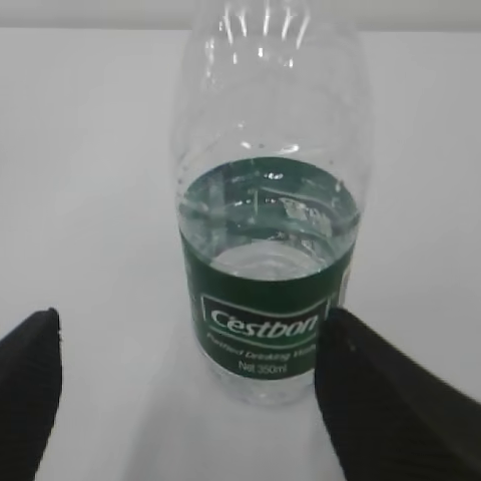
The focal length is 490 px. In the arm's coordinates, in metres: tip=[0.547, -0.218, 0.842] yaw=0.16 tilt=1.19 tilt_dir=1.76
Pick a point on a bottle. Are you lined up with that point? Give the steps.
Bottle: pixel (271, 132)
Where the gripper would land if lowered vertically: (200, 445)
Gap right in the image ≈ 0.053 m
Gap up in the image ≈ 0.196 m
Image right, in the arm's axes = (cos(yaw), sin(yaw)) = (cos(0.16), sin(0.16)) = (0.987, 0.159)
Image up, in the arm's axes = (-sin(yaw), cos(yaw)) = (-0.159, 0.987)
Move = gap right * image right + gap up * image up = 0.053 * (0.987, 0.159) + 0.196 * (-0.159, 0.987) = (0.021, 0.202) m
Goal = tip + move = (0.547, -0.218) + (0.021, 0.202) = (0.568, -0.016) m
Length of the move = sqrt(0.021^2 + 0.202^2) = 0.203 m
Lined up (within 0.02 m)? 0.203 >= 0.02, so no
